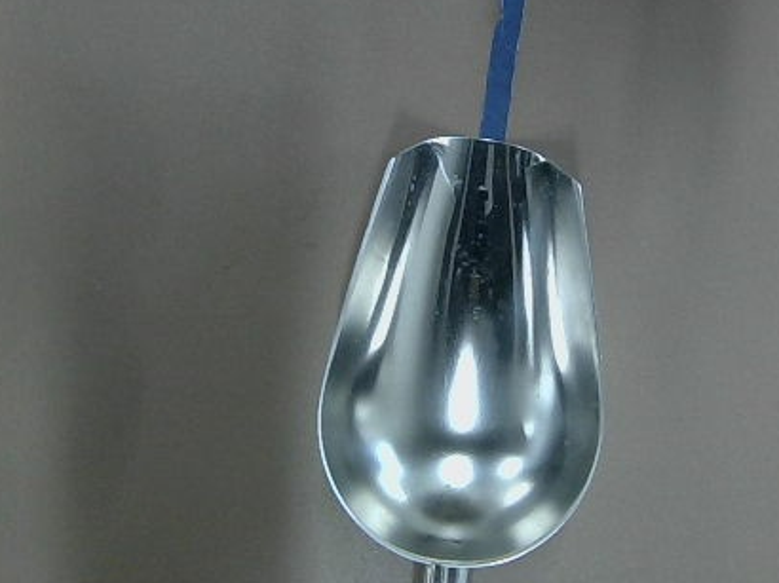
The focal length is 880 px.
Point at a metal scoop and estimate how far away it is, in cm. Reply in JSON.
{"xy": [462, 422], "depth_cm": 30.8}
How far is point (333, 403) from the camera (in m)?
0.31
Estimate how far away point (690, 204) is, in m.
0.34
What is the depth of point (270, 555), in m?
0.34
